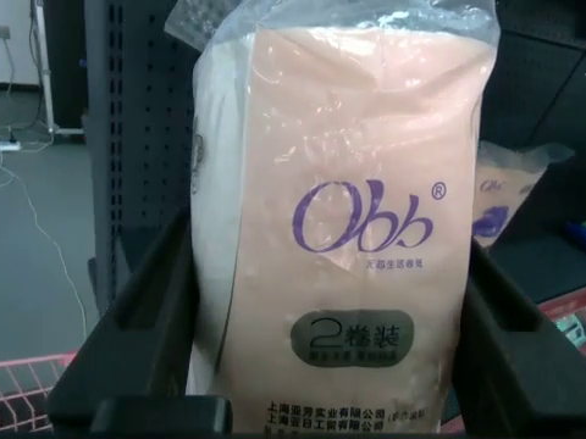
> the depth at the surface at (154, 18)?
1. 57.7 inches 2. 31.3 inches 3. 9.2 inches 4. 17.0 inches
4.
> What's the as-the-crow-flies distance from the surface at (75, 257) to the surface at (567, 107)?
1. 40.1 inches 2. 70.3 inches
2.
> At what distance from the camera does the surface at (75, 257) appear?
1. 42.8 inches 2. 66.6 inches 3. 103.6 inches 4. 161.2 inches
2.
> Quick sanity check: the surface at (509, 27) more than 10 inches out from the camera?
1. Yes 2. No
1.
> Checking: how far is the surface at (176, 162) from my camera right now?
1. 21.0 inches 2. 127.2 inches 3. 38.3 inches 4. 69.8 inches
1.
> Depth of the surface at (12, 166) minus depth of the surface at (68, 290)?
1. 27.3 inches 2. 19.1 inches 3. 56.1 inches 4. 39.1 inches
2.
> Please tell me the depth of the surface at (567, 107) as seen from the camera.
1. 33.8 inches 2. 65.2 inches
1.
